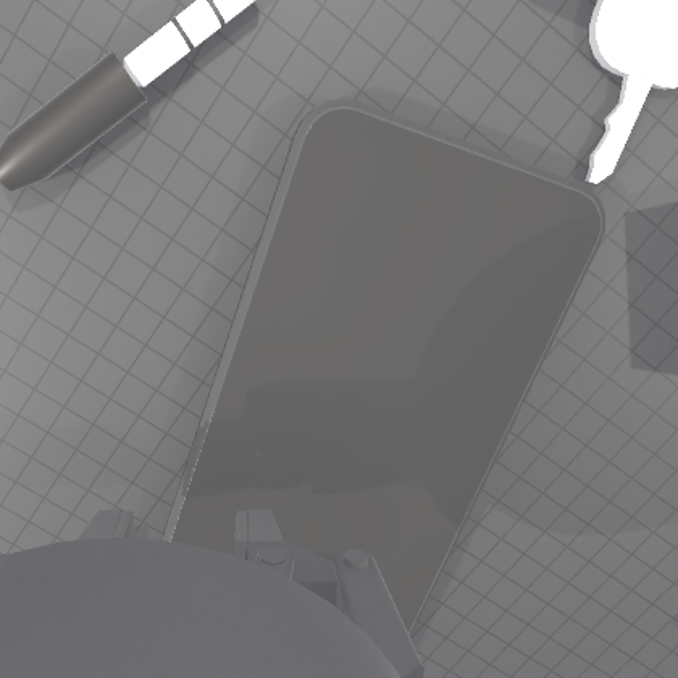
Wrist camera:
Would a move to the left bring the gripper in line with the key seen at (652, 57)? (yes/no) No
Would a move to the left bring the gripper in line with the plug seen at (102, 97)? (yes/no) Yes
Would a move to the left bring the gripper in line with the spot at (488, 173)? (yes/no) No
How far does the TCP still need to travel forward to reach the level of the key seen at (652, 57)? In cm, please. 2.6 cm
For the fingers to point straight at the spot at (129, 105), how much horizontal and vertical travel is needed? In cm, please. Left 1.0 cm; up 8.6 cm
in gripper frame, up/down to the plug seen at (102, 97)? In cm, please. Up 8.7 cm
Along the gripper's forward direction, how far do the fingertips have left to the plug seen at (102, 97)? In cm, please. 1.4 cm
